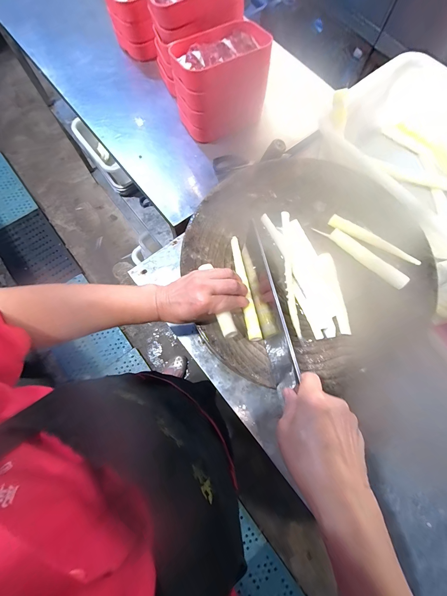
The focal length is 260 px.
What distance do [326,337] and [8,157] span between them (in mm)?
2066

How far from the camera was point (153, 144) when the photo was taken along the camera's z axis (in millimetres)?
609

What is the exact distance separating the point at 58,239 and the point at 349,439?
1.633 meters

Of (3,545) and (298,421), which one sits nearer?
(3,545)

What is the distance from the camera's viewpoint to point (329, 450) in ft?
0.697

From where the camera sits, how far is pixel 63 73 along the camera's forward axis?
665 millimetres

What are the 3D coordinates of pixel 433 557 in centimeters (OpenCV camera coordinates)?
(32.8, 40.6, 40.8)

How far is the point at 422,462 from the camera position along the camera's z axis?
0.445 m

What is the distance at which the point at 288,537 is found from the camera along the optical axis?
1.033 m

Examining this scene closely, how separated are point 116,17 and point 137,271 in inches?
23.88

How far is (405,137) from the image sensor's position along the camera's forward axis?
1.966 ft

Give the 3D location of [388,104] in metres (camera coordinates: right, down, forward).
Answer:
(0.369, -0.433, 0.585)

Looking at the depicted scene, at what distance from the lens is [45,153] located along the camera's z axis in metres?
1.564

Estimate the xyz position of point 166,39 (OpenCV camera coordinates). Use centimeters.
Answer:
(-12.1, -55.2, 55.8)

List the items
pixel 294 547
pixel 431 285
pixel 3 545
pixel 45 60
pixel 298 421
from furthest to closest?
pixel 294 547 > pixel 45 60 > pixel 431 285 > pixel 298 421 > pixel 3 545

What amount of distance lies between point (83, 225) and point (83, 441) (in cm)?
151.0

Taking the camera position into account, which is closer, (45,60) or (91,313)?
(91,313)

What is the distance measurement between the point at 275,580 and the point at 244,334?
4.001 ft

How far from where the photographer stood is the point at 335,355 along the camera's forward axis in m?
0.385

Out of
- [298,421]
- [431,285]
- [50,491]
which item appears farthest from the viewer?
[431,285]

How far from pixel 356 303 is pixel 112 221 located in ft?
4.536

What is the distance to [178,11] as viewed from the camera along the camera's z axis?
501 mm
